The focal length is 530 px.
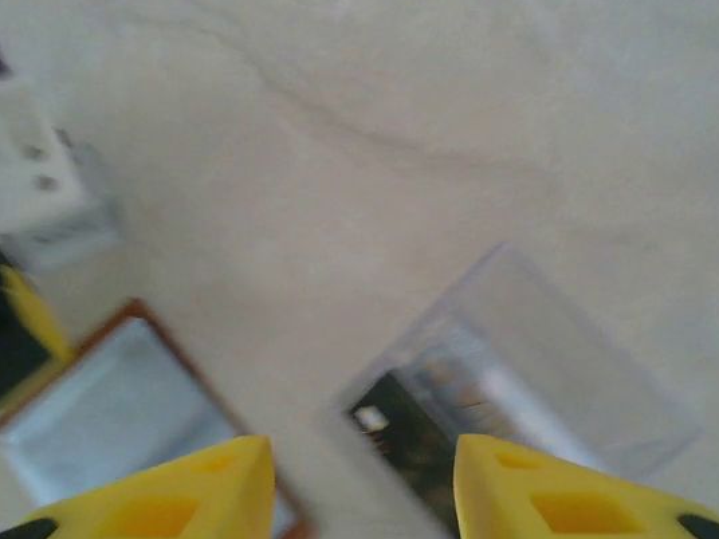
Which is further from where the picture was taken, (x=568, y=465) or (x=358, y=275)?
(x=358, y=275)

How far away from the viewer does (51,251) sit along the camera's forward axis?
7.75 inches

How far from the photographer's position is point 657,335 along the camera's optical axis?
10.40 inches

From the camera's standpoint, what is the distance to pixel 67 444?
0.879ft

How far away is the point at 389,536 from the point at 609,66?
0.278m

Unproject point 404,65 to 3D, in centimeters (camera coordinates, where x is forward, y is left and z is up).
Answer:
(30.6, -2.6, 11.9)

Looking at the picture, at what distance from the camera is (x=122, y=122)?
0.314 meters

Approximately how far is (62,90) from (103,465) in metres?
0.225

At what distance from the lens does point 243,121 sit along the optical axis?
0.307 m

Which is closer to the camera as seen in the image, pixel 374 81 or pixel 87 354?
pixel 87 354

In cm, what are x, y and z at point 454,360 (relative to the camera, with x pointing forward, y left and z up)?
(26.8, -4.8, -4.6)

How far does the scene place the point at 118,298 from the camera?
29.2cm

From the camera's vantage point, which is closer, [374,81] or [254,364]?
[254,364]

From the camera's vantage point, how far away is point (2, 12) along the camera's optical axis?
1.109ft

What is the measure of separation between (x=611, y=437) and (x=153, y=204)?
27.3cm

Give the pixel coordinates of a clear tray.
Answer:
(577,345)

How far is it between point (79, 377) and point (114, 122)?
0.151m

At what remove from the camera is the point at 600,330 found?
267 mm
